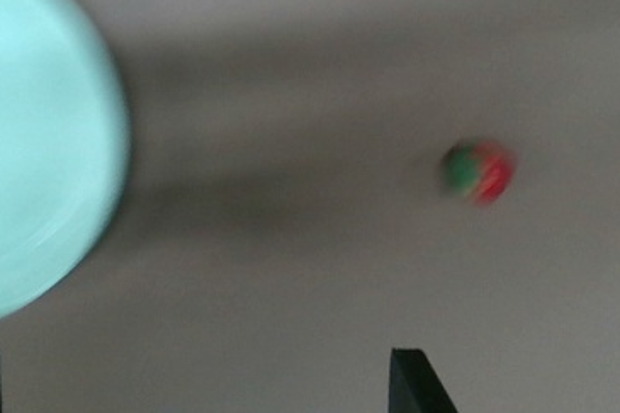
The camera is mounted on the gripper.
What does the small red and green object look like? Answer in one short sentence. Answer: It looks like a strawberry, though it is blurry.
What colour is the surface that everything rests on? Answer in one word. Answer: Grey
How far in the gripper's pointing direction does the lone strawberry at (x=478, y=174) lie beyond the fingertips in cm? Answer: It's 19.4 cm.
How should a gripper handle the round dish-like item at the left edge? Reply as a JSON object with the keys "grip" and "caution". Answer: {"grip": "Pinch it by the rim", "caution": "Keep it level and move slowly, as only part of it is in view"}
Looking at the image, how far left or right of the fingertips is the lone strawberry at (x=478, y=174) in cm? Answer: I'd say 14.0 cm to the right.
